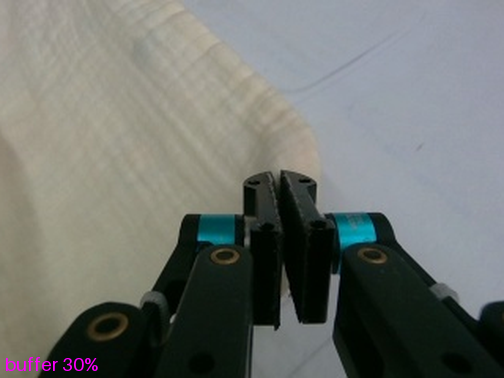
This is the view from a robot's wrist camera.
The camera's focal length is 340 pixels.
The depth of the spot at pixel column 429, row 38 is 19.8 cm.
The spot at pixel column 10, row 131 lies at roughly 16.5 cm from the camera.
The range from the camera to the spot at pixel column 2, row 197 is 14.8 cm.
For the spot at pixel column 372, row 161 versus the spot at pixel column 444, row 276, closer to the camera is the spot at pixel column 444, row 276.
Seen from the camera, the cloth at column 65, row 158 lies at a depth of 15.8 cm.
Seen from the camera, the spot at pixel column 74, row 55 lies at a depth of 19.0 cm.
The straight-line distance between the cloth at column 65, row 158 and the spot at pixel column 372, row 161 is 14.3 cm.
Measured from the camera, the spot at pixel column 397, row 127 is 16.8 cm away.
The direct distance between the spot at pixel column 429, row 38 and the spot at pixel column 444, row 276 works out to 13.9 cm.
